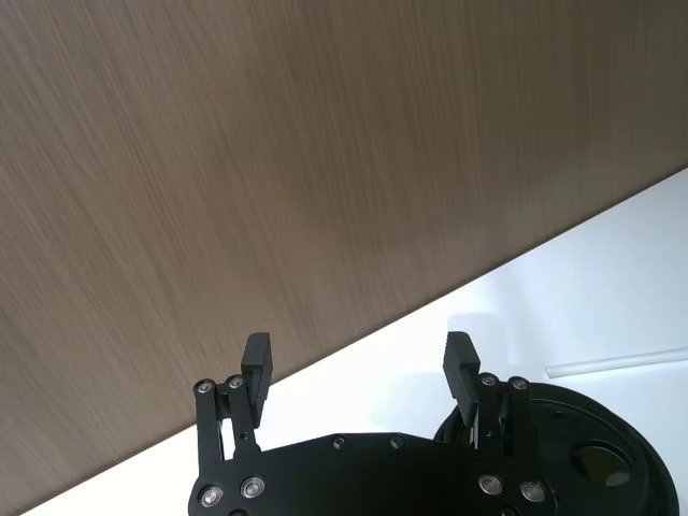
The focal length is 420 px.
range to the spot at pixel x=521, y=76 (m)	0.43
range to the spot at pixel x=430, y=204 (m)	0.43
range to the spot at pixel x=664, y=392 (m)	0.29
range to the spot at pixel x=426, y=109 (m)	0.40
